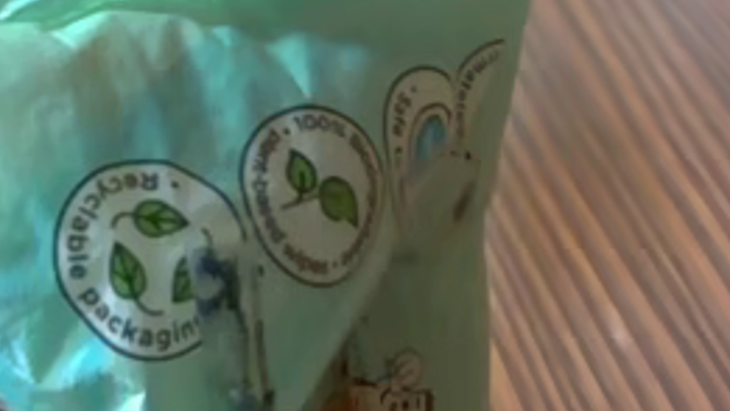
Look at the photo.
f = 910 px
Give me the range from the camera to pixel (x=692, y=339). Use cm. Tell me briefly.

I'd estimate 24 centimetres.

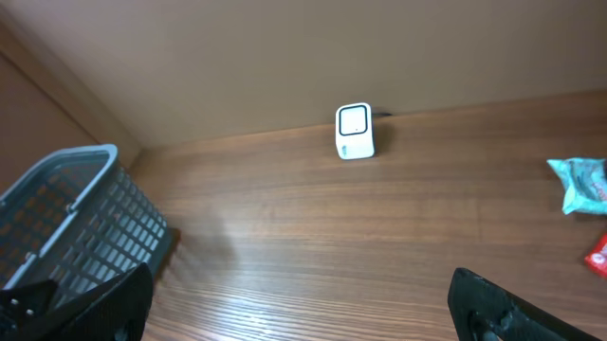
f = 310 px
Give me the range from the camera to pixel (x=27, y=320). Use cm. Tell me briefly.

I'd estimate 36 centimetres.

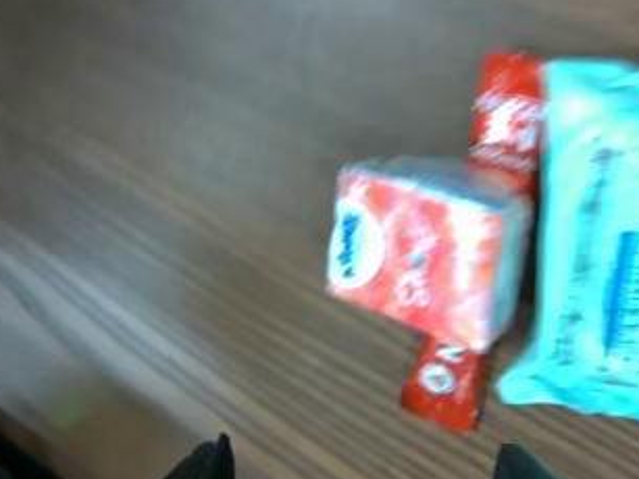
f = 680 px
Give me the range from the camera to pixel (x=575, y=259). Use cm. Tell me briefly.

I'd estimate 22 centimetres.

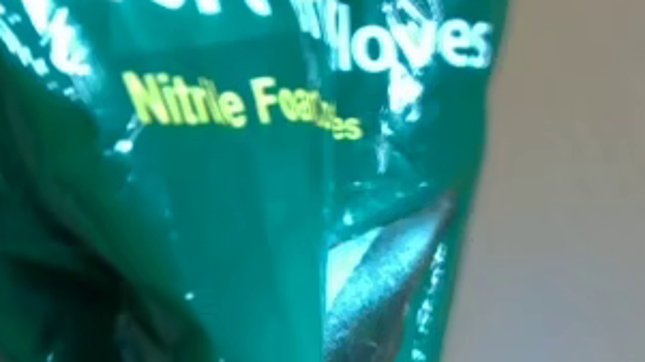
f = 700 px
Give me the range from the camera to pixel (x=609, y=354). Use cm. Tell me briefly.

I'd estimate 25 centimetres.

